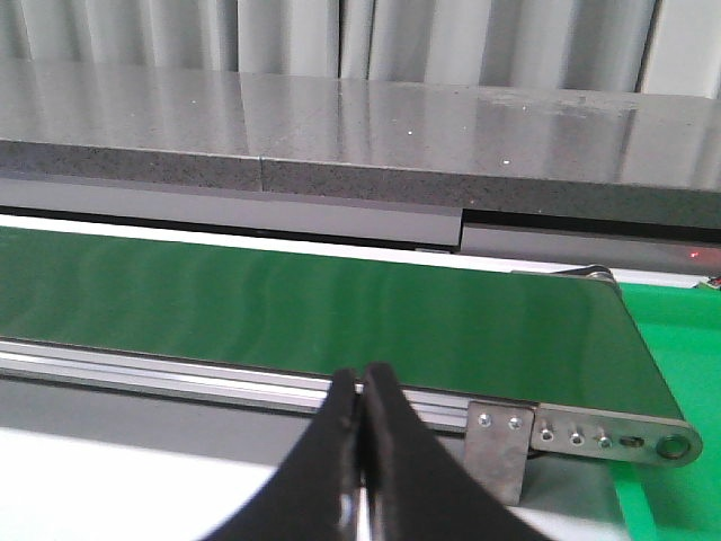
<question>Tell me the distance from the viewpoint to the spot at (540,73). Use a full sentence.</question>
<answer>Along the camera's viewing axis, the spot at (540,73) is 1139 mm out.</answer>
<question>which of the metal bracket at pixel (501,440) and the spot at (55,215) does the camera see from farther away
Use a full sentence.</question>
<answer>Checking the metal bracket at pixel (501,440) against the spot at (55,215), the farther from the camera turns out to be the spot at (55,215).</answer>
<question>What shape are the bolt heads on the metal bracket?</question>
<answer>Round</answer>
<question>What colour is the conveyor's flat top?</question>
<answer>The conveyor's flat top is green.</answer>
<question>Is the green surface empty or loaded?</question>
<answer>The green surface is empty.</answer>
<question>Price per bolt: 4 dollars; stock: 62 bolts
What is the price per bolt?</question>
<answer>The price per bolt is 4 dollars.</answer>
